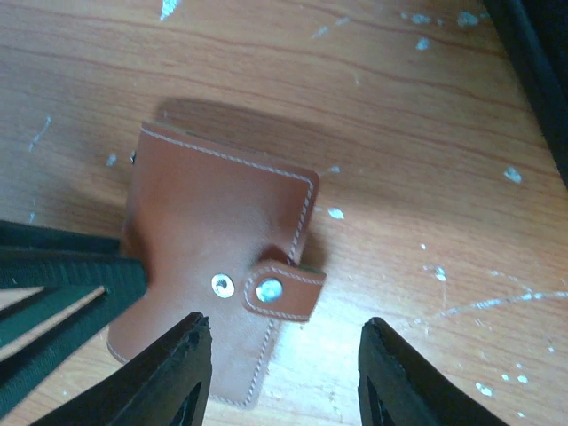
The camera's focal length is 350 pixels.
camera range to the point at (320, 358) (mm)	158
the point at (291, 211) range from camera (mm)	124
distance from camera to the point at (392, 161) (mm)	137
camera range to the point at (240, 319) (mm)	137
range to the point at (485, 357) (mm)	145
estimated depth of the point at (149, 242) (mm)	141
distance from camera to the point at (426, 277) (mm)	143
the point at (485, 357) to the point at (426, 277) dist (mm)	43
